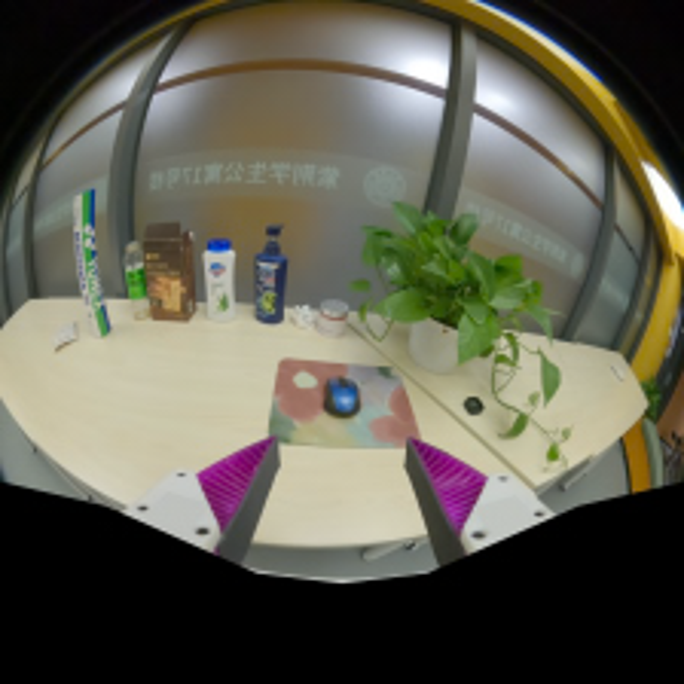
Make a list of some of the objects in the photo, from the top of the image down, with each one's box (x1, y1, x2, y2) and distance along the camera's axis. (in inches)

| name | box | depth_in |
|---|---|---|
| potted green plant | [360, 202, 571, 467] | 17.5 |
| brown box | [144, 223, 195, 321] | 18.8 |
| dark blue pump bottle | [253, 226, 287, 324] | 22.9 |
| green plastic bottle | [125, 241, 150, 321] | 20.1 |
| small round jar | [315, 299, 348, 336] | 24.3 |
| crumpled white tissue | [290, 305, 315, 330] | 26.0 |
| colorful mouse pad | [269, 360, 418, 449] | 18.0 |
| blue computer mouse | [324, 376, 360, 418] | 17.3 |
| small black object | [464, 397, 486, 415] | 19.5 |

